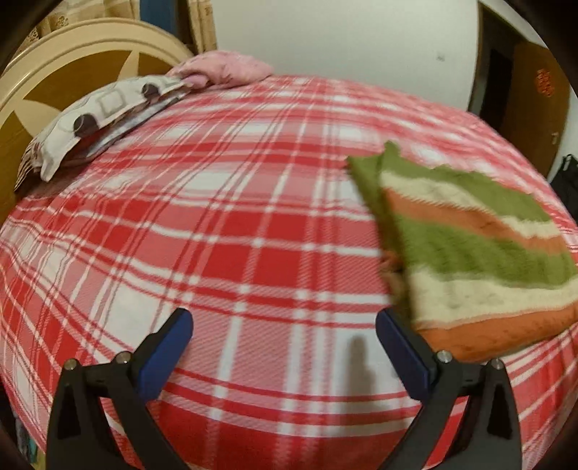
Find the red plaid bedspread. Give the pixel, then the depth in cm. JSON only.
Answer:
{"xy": [217, 253], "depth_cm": 16.5}

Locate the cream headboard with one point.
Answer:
[72, 62]

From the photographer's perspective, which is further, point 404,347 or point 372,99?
point 372,99

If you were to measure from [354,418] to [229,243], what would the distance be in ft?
0.489

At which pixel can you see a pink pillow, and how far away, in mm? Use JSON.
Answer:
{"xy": [224, 71], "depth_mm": 655}

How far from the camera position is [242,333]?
12.4 centimetres

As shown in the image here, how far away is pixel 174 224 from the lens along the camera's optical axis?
0.186 meters

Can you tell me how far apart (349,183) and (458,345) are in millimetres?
188

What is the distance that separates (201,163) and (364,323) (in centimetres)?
26.5

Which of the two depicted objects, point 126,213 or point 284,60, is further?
point 284,60

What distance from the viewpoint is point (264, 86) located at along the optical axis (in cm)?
65.2

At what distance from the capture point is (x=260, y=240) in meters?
0.173

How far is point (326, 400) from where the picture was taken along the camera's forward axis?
0.316 ft

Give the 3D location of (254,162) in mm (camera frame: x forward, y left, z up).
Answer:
(261, 35, 105)

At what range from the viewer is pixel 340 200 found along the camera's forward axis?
20.5 centimetres

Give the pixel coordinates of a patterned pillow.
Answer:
(98,119)

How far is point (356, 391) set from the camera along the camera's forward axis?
3.84 inches

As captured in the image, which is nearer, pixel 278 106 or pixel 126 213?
pixel 126 213

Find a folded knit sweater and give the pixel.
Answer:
(477, 250)

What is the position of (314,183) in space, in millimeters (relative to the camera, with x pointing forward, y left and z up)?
(226, -34, 67)

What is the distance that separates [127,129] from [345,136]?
549 millimetres

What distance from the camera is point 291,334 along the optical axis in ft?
0.404
